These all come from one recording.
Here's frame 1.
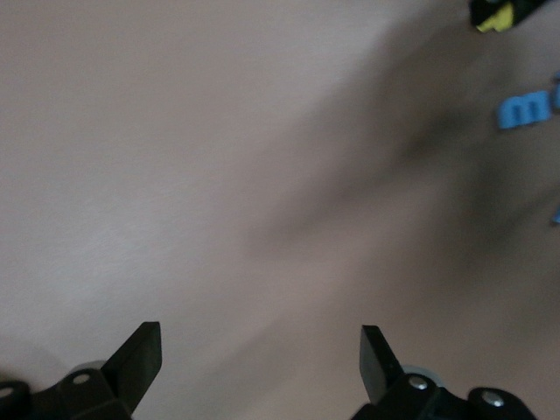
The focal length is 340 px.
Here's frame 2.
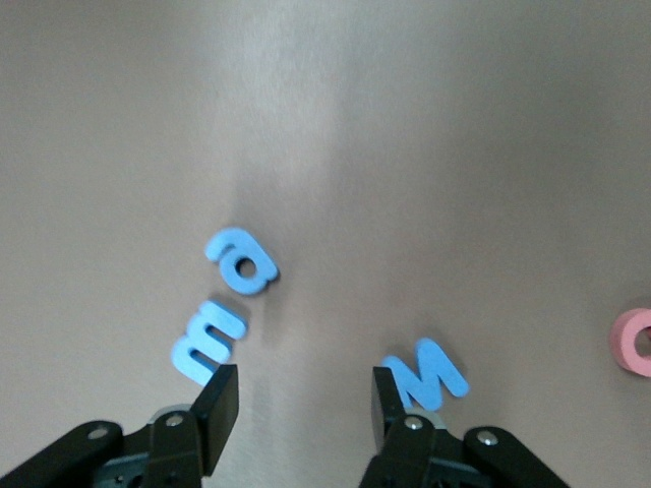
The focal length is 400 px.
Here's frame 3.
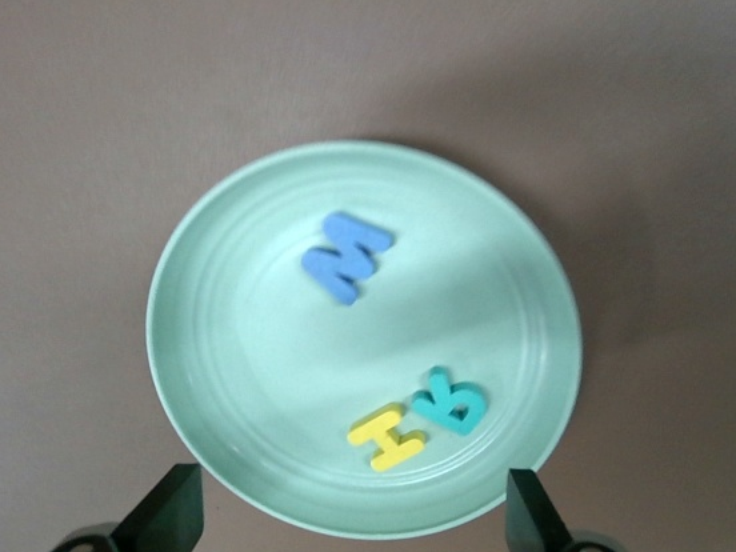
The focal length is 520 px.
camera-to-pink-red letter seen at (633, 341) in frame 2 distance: 190 millimeters
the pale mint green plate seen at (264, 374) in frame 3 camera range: 268 millimeters
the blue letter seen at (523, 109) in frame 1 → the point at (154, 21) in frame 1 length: 309 millimeters
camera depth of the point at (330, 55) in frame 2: 198 millimeters
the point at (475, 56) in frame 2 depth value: 199 millimeters
